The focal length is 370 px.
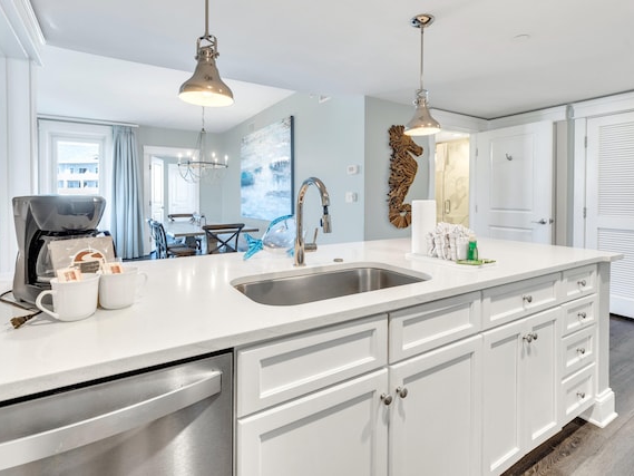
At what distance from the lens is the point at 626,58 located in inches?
106

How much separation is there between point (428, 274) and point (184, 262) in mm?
1023

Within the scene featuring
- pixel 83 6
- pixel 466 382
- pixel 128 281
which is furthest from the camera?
pixel 83 6

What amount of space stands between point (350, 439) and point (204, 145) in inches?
286

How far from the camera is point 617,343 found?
9.70 feet

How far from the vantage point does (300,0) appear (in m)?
1.98

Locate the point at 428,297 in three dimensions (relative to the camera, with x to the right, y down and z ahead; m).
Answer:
(0.34, 0.18, 1.13)

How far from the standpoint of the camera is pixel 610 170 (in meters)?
3.61

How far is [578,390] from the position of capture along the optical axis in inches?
69.8

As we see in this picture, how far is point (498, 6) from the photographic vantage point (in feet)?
6.56

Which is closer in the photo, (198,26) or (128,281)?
(128,281)

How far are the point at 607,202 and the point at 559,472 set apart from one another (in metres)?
3.12

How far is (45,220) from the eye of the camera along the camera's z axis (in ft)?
3.08

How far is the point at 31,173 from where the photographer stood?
2.49 metres

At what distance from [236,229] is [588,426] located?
3.92 m

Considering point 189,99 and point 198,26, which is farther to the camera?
point 198,26

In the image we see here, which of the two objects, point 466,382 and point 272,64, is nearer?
point 466,382

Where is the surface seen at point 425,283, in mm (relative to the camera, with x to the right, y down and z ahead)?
(365, 154, 1244)

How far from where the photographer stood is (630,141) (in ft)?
11.3

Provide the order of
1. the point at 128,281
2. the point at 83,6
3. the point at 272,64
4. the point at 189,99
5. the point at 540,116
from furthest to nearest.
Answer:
1. the point at 540,116
2. the point at 272,64
3. the point at 83,6
4. the point at 189,99
5. the point at 128,281

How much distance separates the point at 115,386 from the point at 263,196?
5119 mm

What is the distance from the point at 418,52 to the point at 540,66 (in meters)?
1.04

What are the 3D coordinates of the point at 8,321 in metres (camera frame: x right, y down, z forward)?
(-0.70, 0.19, 0.86)
